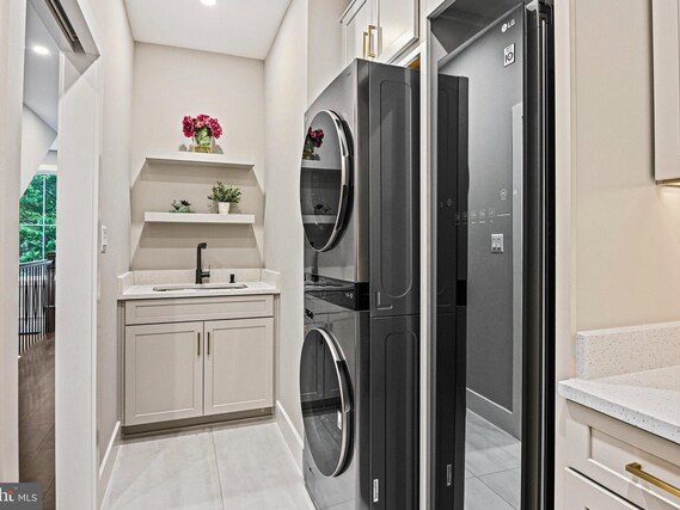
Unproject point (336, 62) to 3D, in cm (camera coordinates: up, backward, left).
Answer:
(107, -240, 2)

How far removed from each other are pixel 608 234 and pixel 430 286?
561mm

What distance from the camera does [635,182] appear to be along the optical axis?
41.5 inches

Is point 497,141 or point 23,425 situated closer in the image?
point 497,141

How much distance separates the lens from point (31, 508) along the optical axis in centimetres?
105

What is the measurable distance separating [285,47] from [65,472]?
262 cm

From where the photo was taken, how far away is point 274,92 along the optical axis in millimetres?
3207

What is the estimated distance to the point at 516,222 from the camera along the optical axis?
1.09 m

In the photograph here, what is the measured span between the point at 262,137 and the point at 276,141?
594 millimetres

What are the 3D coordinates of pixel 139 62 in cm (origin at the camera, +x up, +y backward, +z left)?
(146, -328, 152)

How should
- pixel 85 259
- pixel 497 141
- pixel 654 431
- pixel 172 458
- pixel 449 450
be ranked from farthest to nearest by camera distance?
pixel 172 458 → pixel 85 259 → pixel 449 450 → pixel 497 141 → pixel 654 431

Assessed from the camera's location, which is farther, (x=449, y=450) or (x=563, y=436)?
(x=449, y=450)

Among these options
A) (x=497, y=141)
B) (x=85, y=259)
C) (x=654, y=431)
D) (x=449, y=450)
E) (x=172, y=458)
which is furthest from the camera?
(x=172, y=458)

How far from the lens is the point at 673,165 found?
3.37 feet

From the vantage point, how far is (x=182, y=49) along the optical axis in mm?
3394

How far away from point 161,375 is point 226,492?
97 cm

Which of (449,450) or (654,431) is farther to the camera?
(449,450)

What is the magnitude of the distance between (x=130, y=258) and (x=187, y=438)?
53.9 inches

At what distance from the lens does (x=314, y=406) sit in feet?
6.21

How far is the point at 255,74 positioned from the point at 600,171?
3173 mm

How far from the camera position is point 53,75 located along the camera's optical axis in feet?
11.2

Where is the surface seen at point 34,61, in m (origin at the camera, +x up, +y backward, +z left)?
(1.34, -3.00, 2.12)

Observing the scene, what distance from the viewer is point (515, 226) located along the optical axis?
1.09 m
